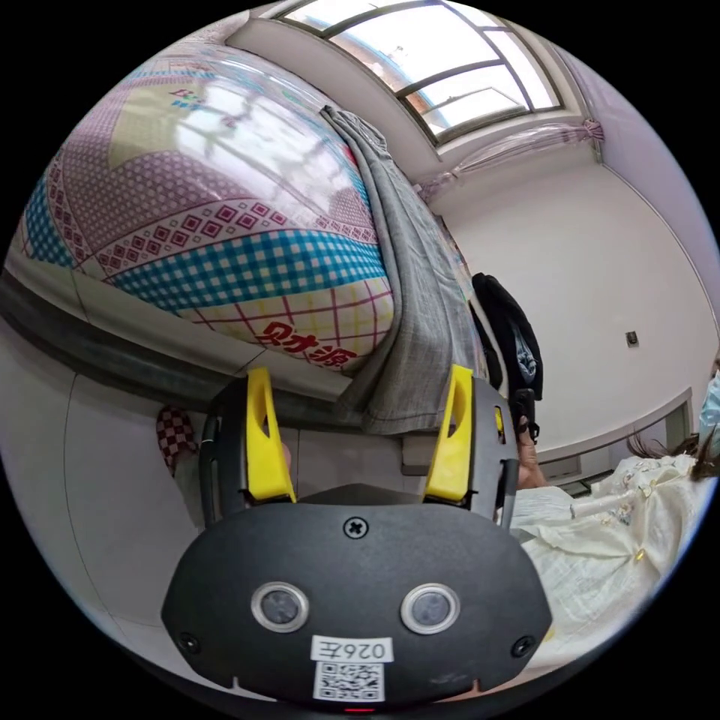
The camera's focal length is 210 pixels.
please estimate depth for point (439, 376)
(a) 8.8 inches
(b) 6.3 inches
a
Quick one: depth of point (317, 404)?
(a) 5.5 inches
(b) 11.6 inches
b
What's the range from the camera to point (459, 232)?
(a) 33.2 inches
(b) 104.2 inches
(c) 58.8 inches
c
